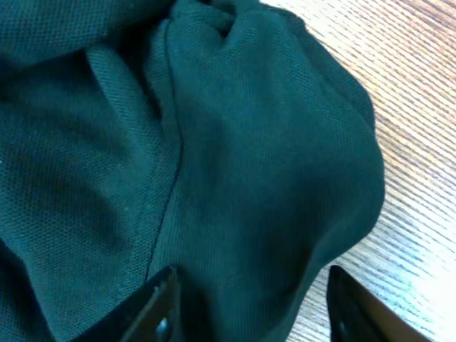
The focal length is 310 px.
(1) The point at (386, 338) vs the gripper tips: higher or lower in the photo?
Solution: Lower
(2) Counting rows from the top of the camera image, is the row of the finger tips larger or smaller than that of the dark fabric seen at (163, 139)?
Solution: Larger
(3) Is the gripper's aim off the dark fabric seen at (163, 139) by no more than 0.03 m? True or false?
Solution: False
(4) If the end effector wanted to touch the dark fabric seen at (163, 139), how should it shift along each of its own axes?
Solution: 0.032 m to the left, then 0.034 m up, then 0.033 m forward
